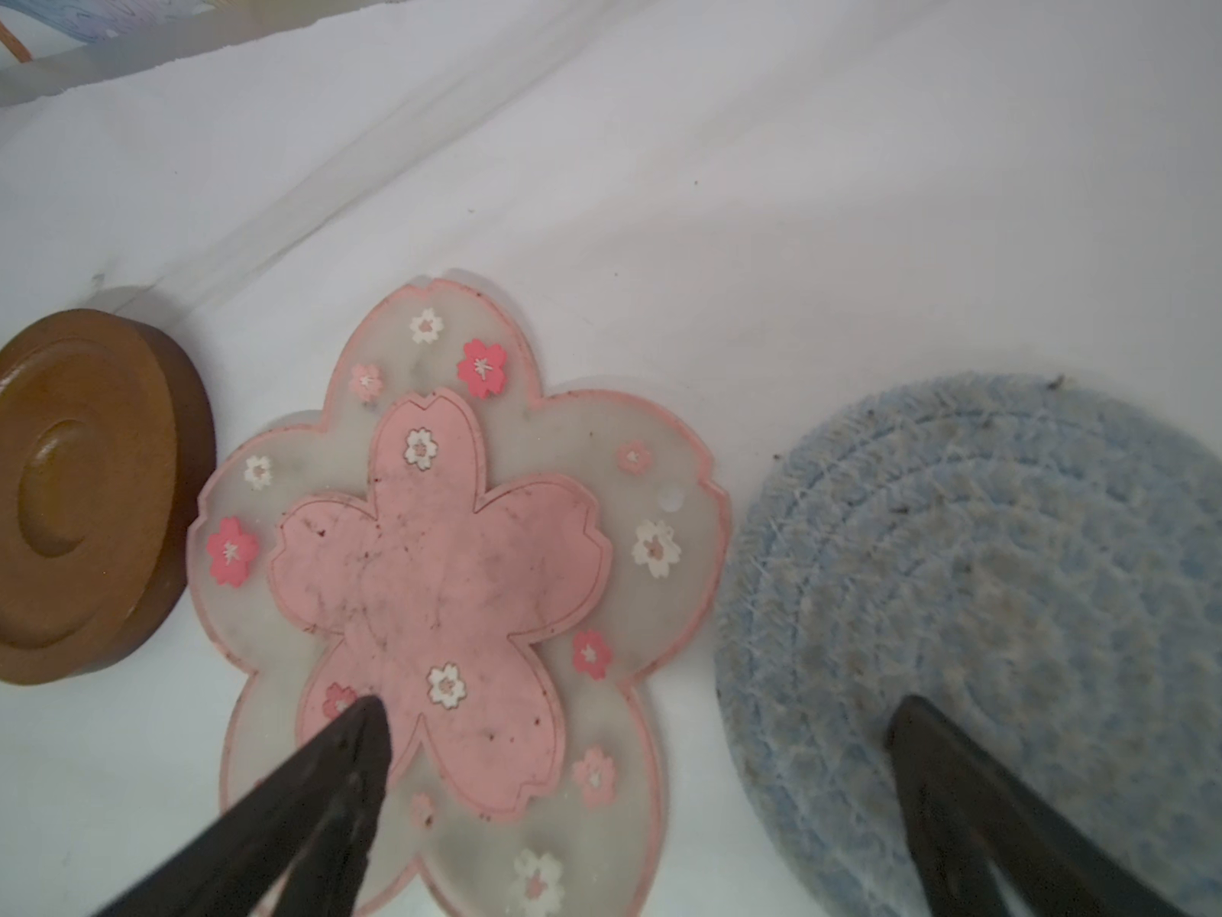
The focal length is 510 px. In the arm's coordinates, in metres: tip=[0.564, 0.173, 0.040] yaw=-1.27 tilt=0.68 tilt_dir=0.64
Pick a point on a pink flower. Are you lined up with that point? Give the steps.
Pink flower: at (233, 549)
Where the gripper would land if it went straight down: (652, 693)
Gap right in the image ~ -0.125 m
Gap up in the image ~ 0.028 m
Image right, in the arm's axes = (cos(yaw), sin(yaw)) = (cos(-1.27), sin(-1.27)) = (0.296, -0.955)
Image up, in the arm's axes = (-sin(yaw), cos(yaw)) = (0.955, 0.296)
Move = gap right * image right + gap up * image up = -0.125 * (0.296, -0.955) + 0.028 * (0.955, 0.296) = (-0.010, 0.128) m
Goal = tip + move = (0.564, 0.173) + (-0.010, 0.128) = (0.554, 0.301) m
Distance to move = sqrt((-0.010)**2 + 0.128**2) = 0.128 m
Lined up (within 0.02 m)? 0.128 >= 0.02, so no
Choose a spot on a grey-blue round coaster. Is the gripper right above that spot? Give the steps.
Grey-blue round coaster: at (997, 549)
Where the gripper would land if it went straight down: (652, 693)
Gap right in the image ~ 0.068 m
Gap up in the image ~ 0.030 m
Image right, in the arm's axes = (cos(yaw), sin(yaw)) = (cos(-1.27), sin(-1.27)) = (0.296, -0.955)
Image up, in the arm's axes = (-sin(yaw), cos(yaw)) = (0.955, 0.296)
Move = gap right * image right + gap up * image up = 0.068 * (0.296, -0.955) + 0.030 * (0.955, 0.296) = (0.049, -0.056) m
Goal = tip + move = (0.564, 0.173) + (0.049, -0.056) = (0.613, 0.117) m
Distance to move = sqrt(0.049**2 + (-0.056)**2) = 0.074 m
Lined up (within 0.02 m)? 0.074 >= 0.02, so no
